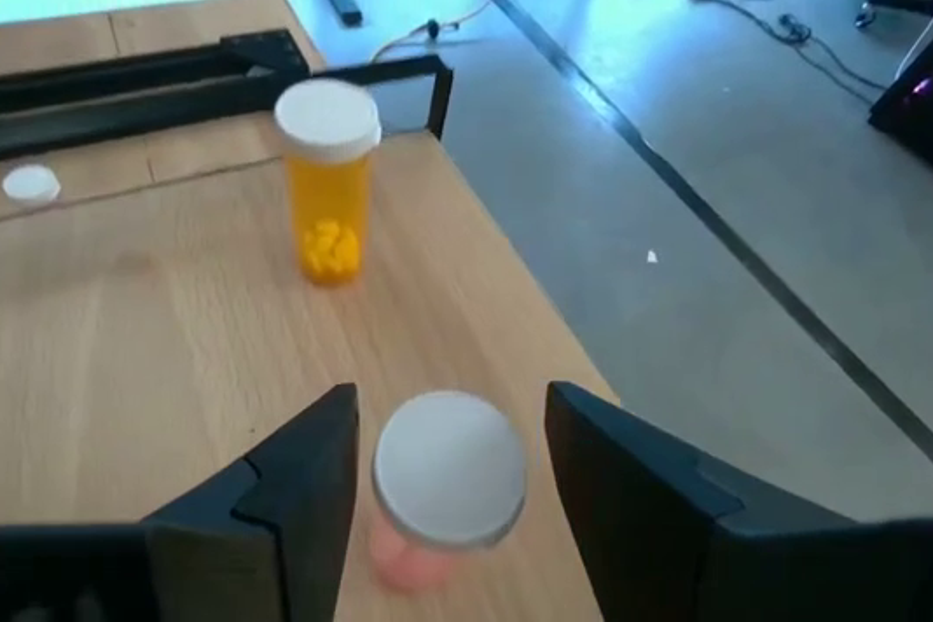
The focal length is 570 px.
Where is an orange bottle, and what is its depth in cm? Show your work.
Position in the image: (324, 182)
Edges: (287, 188), (372, 173)
Apparent size = √((372 − 287)² + (188 − 173)²) = 86 px
Physical size ≈ 2.4 cm
Distance = focal length × physical size / apparent size = 570 × 2.4 / 86 = 15.9 cm
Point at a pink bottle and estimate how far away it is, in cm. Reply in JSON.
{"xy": [439, 483], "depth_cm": 9.2}
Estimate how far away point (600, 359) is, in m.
1.352
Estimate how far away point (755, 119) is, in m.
1.990
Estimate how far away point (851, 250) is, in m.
1.668
